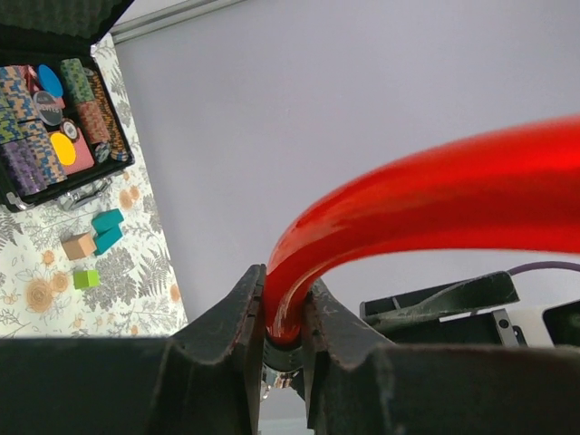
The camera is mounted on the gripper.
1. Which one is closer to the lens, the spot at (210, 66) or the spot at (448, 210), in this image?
the spot at (448, 210)
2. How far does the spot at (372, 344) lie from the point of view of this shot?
0.075m
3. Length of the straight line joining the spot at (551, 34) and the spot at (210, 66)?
0.684m
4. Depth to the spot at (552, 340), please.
0.259m
